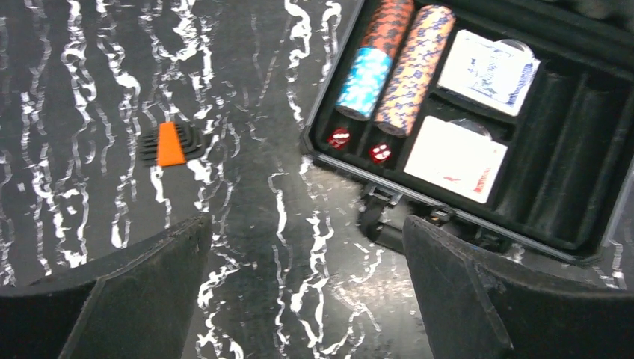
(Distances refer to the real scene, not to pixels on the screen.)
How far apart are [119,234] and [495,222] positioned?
1.369ft

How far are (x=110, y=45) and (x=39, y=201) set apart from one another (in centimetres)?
20.8

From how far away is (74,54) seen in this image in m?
0.394

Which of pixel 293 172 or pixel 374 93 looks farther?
pixel 293 172

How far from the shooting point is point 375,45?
335 millimetres

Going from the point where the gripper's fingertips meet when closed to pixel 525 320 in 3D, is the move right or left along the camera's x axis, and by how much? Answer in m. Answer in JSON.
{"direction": "right", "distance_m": 0.046}

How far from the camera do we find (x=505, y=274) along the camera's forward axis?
0.078 m

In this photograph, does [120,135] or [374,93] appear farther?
[120,135]

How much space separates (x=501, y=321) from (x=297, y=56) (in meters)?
0.366

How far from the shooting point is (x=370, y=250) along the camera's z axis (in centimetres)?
36.9

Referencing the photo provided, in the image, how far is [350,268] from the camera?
14.52 inches

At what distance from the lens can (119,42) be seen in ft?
1.290

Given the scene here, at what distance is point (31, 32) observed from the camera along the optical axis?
0.398m

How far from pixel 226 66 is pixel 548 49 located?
0.354 meters

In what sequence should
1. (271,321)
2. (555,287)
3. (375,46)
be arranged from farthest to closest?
(271,321), (375,46), (555,287)

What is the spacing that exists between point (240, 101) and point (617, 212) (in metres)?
0.411

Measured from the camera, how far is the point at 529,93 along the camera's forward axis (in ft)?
1.135

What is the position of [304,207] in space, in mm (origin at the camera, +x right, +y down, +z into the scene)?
(-7, 29, 374)

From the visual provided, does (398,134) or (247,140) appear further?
(247,140)

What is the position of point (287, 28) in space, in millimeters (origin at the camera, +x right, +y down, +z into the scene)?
(-28, -185, 387)

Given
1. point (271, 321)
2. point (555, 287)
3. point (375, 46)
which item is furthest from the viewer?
point (271, 321)

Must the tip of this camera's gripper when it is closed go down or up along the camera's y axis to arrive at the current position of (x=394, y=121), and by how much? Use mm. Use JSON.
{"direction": "up", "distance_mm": 80}

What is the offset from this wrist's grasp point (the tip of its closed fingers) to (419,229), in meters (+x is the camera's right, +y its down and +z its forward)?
(0.045, 0.001, -0.021)

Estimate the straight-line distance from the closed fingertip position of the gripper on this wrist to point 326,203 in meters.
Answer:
0.225

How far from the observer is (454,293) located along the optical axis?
0.318 feet

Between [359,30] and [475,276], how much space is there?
325 millimetres

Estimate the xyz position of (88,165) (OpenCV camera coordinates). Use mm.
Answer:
(-268, -21, 386)
